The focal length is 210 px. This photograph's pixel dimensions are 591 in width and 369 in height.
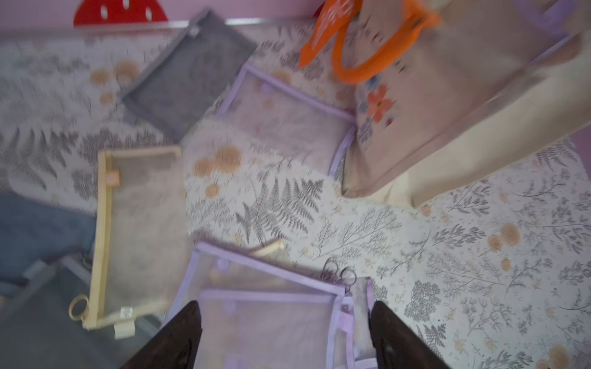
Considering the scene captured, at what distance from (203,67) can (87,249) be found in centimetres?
33.0

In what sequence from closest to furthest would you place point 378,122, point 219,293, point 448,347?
point 378,122, point 219,293, point 448,347

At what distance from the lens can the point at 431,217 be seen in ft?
1.240

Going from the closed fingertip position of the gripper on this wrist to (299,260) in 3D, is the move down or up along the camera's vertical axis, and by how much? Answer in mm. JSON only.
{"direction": "down", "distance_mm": 55}

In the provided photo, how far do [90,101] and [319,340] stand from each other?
1.684 ft

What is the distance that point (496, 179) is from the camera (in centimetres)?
41.1

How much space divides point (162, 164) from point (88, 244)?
0.475 ft

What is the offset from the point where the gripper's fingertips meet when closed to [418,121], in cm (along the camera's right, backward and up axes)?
(13.1, -11.3, 11.7)

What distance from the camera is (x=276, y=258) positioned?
33.0cm

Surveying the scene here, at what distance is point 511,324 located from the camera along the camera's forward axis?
1.177 feet

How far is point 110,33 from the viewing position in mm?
364

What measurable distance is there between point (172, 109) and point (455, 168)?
434mm

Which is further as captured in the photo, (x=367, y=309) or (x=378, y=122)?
(x=367, y=309)

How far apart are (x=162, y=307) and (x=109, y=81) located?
35.9 cm

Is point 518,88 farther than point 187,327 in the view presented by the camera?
Yes

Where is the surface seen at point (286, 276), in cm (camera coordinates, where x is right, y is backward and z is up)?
(-0.4, -32.6, -12.6)

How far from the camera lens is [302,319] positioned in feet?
1.037

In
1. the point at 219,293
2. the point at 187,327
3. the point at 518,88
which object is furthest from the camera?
the point at 219,293

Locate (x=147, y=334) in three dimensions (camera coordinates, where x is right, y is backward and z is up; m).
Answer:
(-0.195, -0.286, -0.186)

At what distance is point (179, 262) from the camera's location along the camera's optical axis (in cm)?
31.1

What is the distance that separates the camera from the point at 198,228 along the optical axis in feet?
1.063

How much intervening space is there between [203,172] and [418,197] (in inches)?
14.03

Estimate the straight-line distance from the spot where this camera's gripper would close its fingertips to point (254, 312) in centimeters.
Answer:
25.1

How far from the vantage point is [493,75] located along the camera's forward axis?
144mm

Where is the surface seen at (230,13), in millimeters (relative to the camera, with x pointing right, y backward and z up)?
(-108, -386, 311)

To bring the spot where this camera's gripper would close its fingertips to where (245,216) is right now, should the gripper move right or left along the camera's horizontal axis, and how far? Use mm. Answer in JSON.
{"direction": "left", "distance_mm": 71}

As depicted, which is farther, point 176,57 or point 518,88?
point 176,57
